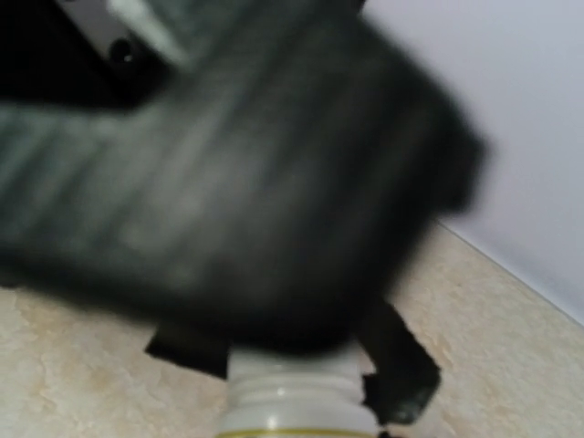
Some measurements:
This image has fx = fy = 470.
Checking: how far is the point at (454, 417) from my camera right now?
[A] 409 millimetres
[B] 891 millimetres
A
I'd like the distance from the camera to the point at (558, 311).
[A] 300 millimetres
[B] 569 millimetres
B
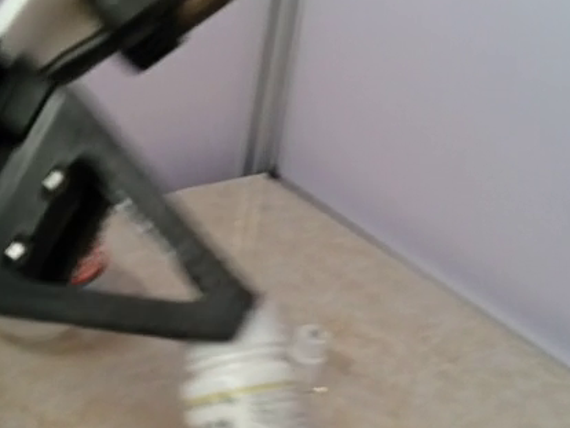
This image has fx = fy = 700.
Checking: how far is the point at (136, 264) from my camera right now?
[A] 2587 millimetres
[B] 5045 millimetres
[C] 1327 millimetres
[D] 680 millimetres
D
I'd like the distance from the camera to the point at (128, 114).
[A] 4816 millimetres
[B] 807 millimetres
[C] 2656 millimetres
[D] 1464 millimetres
B
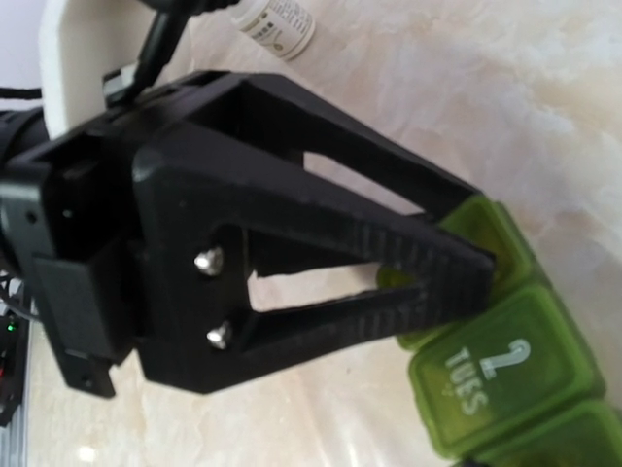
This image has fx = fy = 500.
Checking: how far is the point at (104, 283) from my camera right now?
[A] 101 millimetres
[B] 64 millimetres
A
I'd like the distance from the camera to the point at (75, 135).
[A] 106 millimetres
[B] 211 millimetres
A
